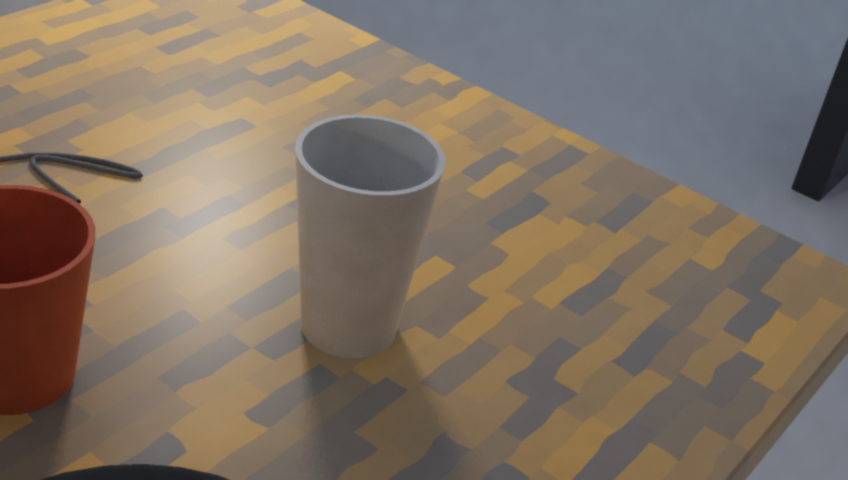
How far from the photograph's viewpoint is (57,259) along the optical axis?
0.563m

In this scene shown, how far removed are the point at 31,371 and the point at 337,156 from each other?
0.180 meters

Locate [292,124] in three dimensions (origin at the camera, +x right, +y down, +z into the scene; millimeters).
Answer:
(-88, -77, 794)

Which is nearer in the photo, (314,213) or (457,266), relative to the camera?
(314,213)

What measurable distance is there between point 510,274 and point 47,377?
0.885 feet

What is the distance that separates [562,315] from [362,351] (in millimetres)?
123

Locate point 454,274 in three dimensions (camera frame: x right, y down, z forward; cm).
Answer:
(1.8, 2.0, 68.2)

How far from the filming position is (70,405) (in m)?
0.558

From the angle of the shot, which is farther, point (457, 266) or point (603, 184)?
point (603, 184)

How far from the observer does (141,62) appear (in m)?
0.835

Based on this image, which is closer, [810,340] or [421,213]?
[421,213]

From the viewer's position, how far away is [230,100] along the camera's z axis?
2.652 ft

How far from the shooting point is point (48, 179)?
699 mm

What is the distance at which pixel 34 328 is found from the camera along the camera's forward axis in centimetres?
51.5

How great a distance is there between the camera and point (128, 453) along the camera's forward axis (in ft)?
1.768

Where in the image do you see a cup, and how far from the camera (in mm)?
(361,227), 553 mm

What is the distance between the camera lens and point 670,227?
2.472 ft

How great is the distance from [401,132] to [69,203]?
16.4 centimetres
